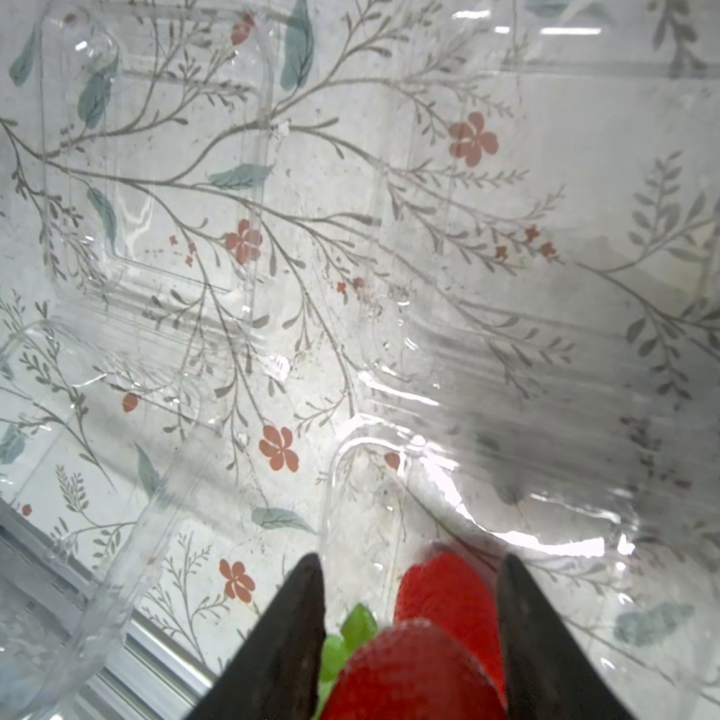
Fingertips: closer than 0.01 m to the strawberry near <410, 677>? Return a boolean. False
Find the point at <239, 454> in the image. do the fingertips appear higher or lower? Lower
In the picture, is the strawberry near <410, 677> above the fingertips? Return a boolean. False
